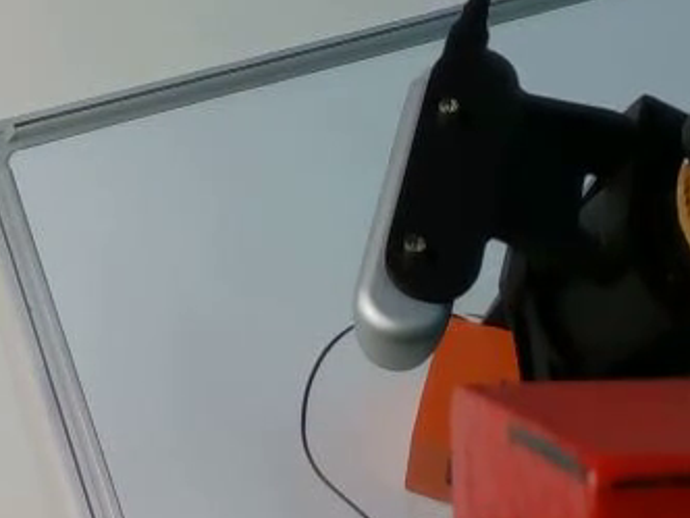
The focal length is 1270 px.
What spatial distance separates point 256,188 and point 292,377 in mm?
92

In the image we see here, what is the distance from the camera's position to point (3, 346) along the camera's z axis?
49.6 centimetres

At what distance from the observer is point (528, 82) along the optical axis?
23.22 inches

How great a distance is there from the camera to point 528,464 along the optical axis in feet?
0.358

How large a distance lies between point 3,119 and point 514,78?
289mm

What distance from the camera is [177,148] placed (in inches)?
21.71

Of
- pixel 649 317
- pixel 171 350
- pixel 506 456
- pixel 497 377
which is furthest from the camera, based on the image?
pixel 171 350

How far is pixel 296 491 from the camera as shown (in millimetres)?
468

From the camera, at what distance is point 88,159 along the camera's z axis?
545 millimetres

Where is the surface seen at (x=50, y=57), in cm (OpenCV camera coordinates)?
(-13.5, -9.2, 58.0)

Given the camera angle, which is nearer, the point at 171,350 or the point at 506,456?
the point at 506,456

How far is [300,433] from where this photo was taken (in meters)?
0.481

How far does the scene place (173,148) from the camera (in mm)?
551

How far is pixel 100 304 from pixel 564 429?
16.39 inches

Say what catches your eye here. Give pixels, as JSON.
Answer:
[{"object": "orange cube", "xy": [458, 421]}]

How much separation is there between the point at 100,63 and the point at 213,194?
9.3 cm

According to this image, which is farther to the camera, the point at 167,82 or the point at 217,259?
the point at 167,82

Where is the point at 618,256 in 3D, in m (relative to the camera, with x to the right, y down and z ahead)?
(0.072, -0.001, 0.341)
